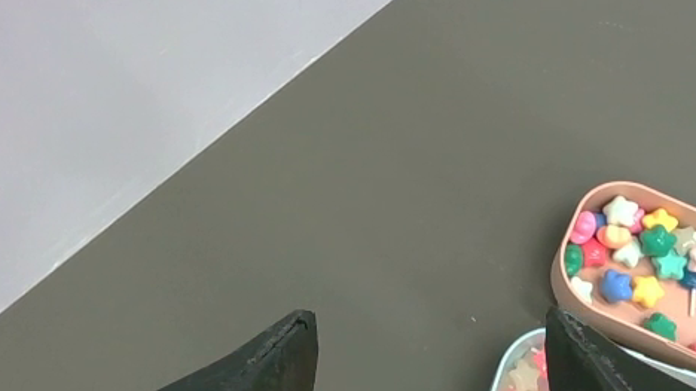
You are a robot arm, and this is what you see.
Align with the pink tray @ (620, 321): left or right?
right

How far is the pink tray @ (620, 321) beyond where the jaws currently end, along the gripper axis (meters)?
0.120

